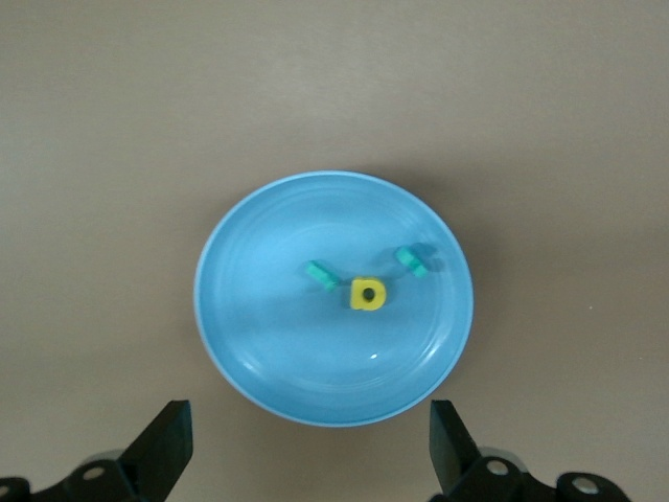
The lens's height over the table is 28.9cm.
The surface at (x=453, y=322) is 1.9cm above the table.
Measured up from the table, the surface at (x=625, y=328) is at 0.0cm.
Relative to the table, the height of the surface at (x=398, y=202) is 1.6cm.
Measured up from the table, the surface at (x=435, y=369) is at 2.0cm.
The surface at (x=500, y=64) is 0.0cm above the table.
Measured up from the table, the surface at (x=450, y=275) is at 1.8cm.
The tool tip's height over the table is 15.0cm.
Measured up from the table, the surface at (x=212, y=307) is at 1.6cm.
